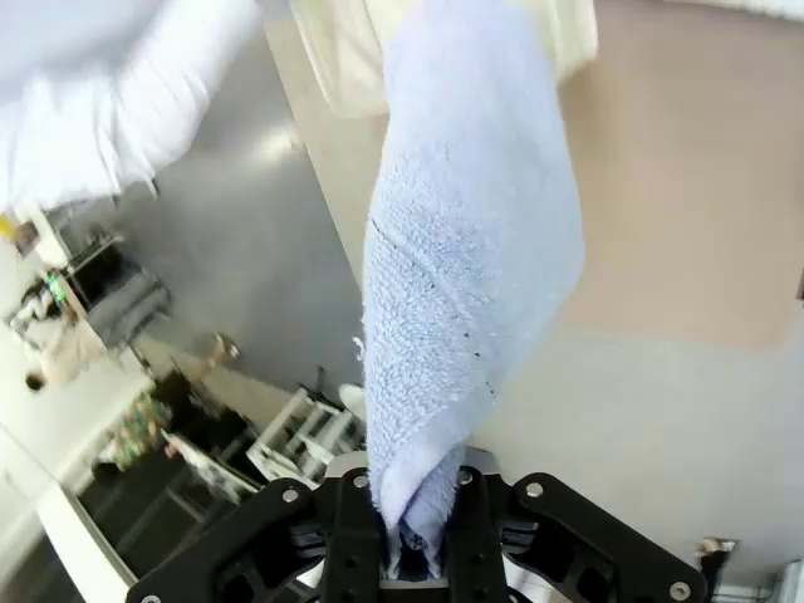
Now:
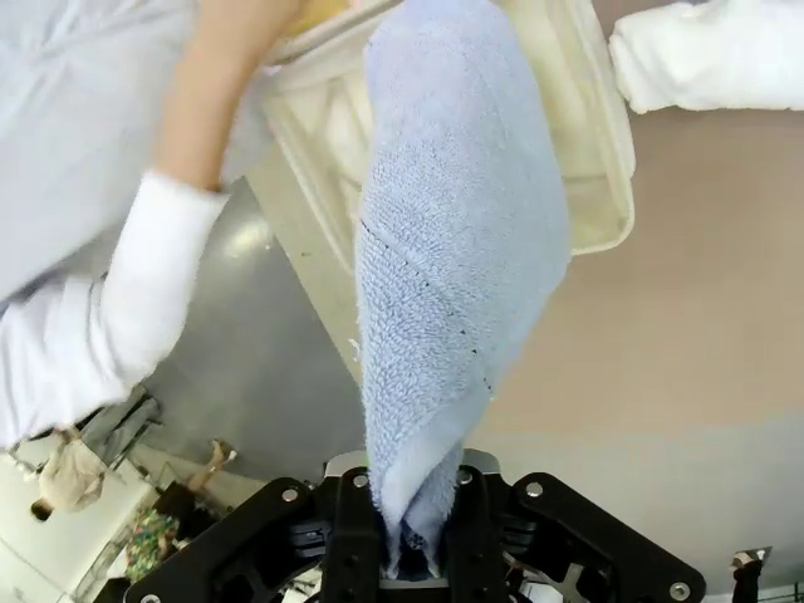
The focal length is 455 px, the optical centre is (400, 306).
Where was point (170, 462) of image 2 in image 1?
[172, 356]
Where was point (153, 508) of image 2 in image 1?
[148, 394]
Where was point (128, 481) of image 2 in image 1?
[129, 370]
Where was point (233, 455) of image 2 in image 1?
[234, 352]
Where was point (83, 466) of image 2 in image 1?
[86, 349]
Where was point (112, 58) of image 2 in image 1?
out of view
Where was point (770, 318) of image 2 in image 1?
[739, 234]
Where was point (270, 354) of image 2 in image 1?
[283, 252]
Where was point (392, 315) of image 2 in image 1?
moved
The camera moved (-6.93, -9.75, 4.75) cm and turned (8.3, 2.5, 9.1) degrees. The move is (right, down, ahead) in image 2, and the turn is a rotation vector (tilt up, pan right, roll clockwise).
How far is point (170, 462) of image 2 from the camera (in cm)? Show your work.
Same point in image 1: (172, 356)
Lens distortion: too large to triangulate
Depth by eye ≈ 493.7 cm
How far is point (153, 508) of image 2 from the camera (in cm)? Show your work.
Same point in image 1: (148, 394)
Lens distortion: too large to triangulate
Depth by eye ≈ 306.7 cm
